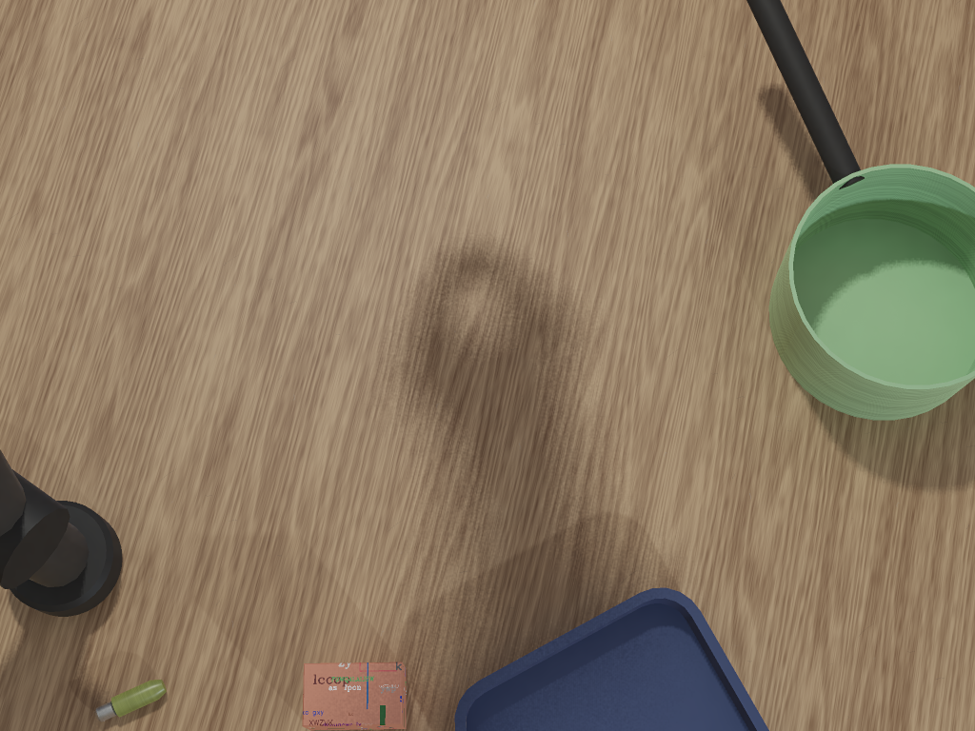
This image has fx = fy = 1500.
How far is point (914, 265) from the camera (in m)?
1.16
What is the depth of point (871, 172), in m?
1.09
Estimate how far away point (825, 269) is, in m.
1.16
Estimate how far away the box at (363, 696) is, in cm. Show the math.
Physical size ≈ 7.0 cm
Edges: (303, 696), (405, 696)
Size in the image = 405 - 303 = 102 px
Distance = focal length × physical size / size in the image = 1500 × 7.0 / 102 = 102.9 cm
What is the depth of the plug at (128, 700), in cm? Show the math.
Physical size ≈ 5.1 cm
Edges: (96, 716), (163, 685)
Size in the image = √((163 - 96)² + (716 - 685)²) = 74 px
Distance = focal length × physical size / size in the image = 1500 × 5.1 / 74 = 103.4 cm
